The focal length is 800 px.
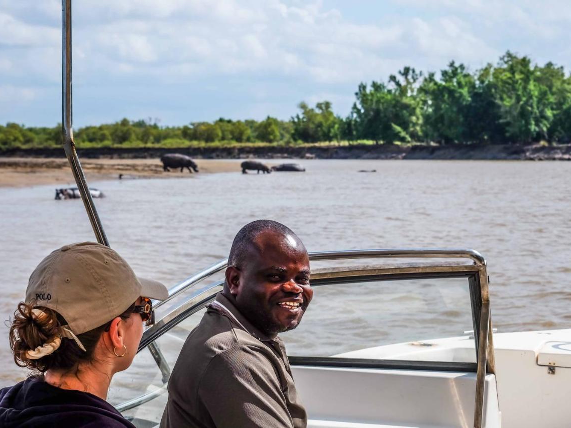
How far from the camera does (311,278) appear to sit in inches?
115

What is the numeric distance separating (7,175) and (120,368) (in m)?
46.4

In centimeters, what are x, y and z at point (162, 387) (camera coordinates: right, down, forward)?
(-41, 58, 267)

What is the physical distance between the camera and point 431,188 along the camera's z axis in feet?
162

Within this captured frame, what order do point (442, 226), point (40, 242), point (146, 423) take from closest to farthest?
point (146, 423)
point (40, 242)
point (442, 226)

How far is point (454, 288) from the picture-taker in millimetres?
3037

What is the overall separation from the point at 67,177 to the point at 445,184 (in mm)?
23888

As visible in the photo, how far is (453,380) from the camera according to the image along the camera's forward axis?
2941 mm

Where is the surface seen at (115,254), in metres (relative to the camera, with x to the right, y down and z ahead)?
(-0.34, 0.08, 1.63)

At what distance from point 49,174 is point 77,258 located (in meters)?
47.8

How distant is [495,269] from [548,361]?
1559cm

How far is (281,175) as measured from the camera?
66.8m

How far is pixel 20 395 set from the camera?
4.84 feet

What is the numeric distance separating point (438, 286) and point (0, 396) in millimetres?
1884

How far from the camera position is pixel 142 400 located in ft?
8.66

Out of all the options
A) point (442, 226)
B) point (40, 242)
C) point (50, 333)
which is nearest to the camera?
point (50, 333)

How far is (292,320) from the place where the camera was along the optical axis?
6.32ft

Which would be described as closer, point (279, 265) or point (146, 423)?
point (279, 265)

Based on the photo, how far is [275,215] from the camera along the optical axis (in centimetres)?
3007

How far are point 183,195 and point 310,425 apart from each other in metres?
38.4

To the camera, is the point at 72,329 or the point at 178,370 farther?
the point at 178,370

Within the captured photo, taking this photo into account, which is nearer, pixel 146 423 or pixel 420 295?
pixel 146 423

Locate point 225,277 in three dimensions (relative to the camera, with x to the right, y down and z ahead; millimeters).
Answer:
(-144, 154, 1931)
